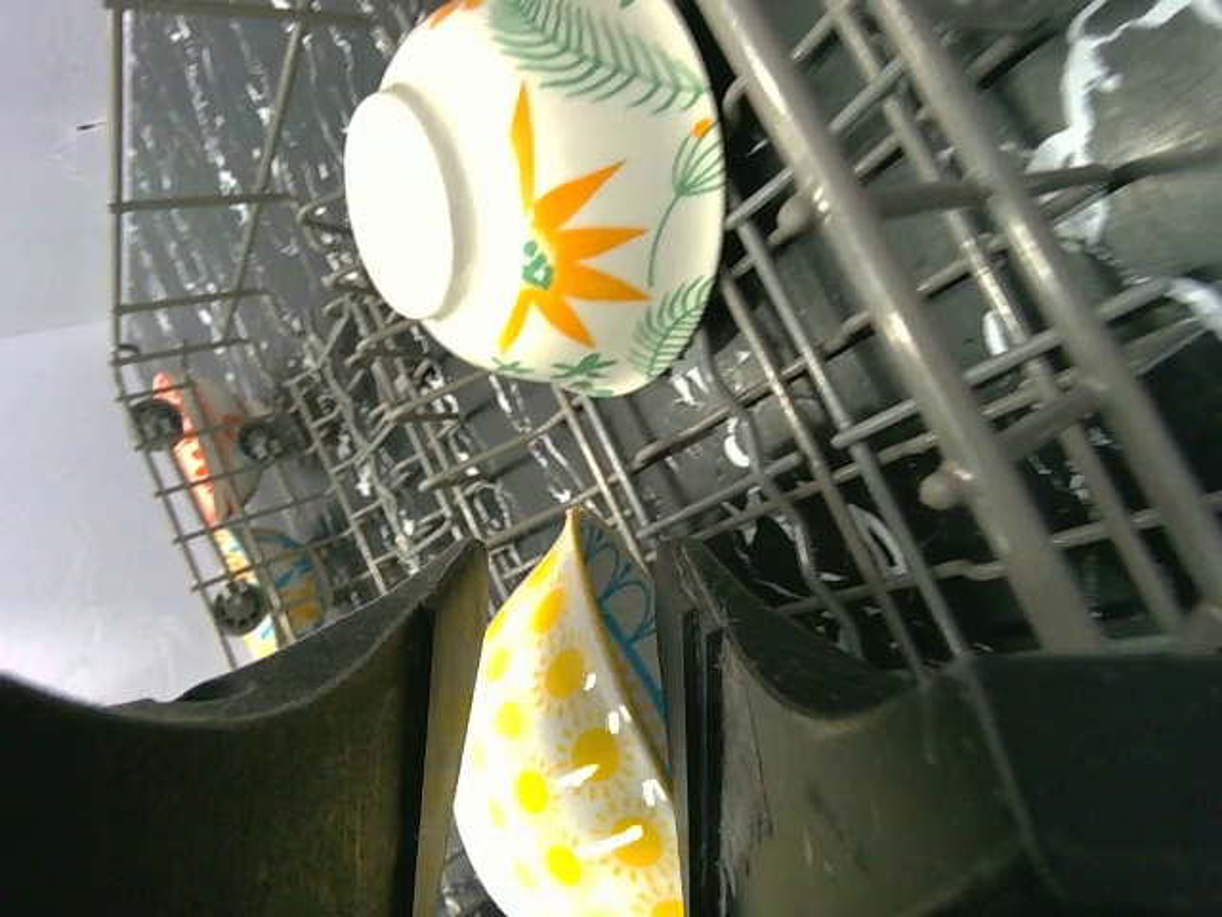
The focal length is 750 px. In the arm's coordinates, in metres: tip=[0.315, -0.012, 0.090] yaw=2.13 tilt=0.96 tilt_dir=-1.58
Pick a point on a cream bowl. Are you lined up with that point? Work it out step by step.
Cream bowl: at (537, 163)
Spot straight below the gripper: (798, 455)
Gap right in the image ≈ -0.039 m
Gap up in the image ≈ 0.069 m
Image right, in the arm's axes = (cos(yaw), sin(yaw)) = (cos(2.13), sin(2.13)) = (-0.531, 0.848)
Image up, in the arm's axes = (-sin(yaw), cos(yaw)) = (-0.848, -0.531)
Move = gap right * image right + gap up * image up = -0.039 * (-0.531, 0.848) + 0.069 * (-0.848, -0.531) = (-0.038, -0.070) m
New position = tip + move = (0.315, -0.012) + (-0.038, -0.070) = (0.277, -0.082) m
Distance to move = sqrt((-0.038)^2 + (-0.070)^2) = 0.080 m
Lined up (within 0.02 m)? 0.080 >= 0.02, so no
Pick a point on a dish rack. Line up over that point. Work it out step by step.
Dish rack: at (837, 421)
Spot straight below the gripper: (798, 455)
Gap right in the image ≈ 0.012 m
Gap up in the image ≈ 0.014 m
Image right, in the arm's axes = (cos(yaw), sin(yaw)) = (cos(2.13), sin(2.13)) = (-0.531, 0.848)
Image up, in the arm's axes = (-sin(yaw), cos(yaw)) = (-0.848, -0.531)
Move = gap right * image right + gap up * image up = 0.012 * (-0.531, 0.848) + 0.014 * (-0.848, -0.531) = (-0.018, 0.003) m
New position = tip + move = (0.315, -0.012) + (-0.018, 0.003) = (0.297, -0.009) m
Distance to move = sqrt((-0.018)^2 + 0.003^2) = 0.018 m
Lined up to begin with (within 0.02 m)? 0.018 < 0.02, so yes
